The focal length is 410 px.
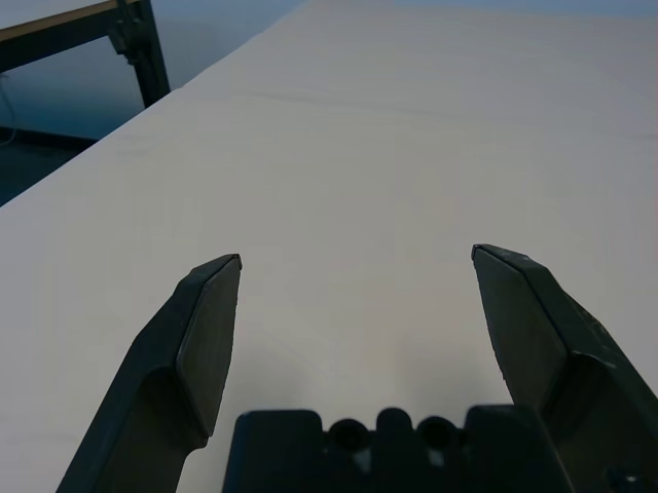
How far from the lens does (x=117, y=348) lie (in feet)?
0.635

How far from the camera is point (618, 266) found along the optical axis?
9.95 inches

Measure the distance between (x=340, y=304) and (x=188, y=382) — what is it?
0.476 feet

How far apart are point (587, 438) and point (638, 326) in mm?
186

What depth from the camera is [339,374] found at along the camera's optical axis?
0.616ft

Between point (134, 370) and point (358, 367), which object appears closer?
point (134, 370)

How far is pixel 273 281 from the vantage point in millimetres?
232

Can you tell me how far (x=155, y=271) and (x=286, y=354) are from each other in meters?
0.098

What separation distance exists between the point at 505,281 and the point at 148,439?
87mm

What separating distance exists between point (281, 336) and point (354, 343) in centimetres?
3.6

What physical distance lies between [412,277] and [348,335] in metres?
0.058

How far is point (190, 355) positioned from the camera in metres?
0.083

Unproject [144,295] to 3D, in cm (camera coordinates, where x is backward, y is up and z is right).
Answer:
(-22.1, -2.5, -10.1)

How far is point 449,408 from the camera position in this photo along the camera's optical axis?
17.6 cm

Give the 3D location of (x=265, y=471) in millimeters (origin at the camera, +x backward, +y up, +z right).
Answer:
(-56, -31, -9)

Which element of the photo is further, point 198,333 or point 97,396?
point 97,396

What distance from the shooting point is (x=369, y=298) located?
0.225 meters

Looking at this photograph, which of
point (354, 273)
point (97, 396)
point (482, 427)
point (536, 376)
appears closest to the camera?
point (482, 427)

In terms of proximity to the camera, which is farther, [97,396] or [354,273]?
[354,273]

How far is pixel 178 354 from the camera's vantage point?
0.255 feet

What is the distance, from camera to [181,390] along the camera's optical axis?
0.260 ft

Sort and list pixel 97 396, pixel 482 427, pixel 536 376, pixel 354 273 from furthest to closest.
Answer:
pixel 354 273
pixel 97 396
pixel 536 376
pixel 482 427

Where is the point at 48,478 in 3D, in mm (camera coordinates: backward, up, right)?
(-149, -84, -104)
